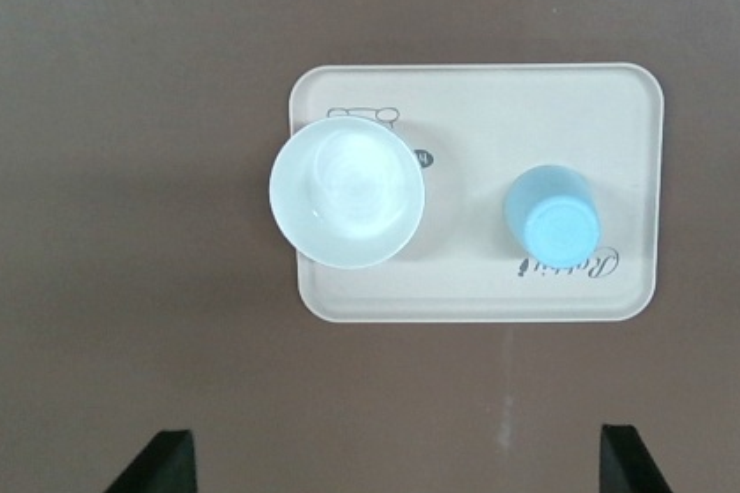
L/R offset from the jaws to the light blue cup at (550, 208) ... Right by 8.6cm
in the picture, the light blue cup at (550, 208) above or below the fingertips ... Above
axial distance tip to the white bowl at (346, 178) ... 40.3cm
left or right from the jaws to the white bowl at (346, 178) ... Left
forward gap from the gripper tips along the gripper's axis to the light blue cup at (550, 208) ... 33.1cm
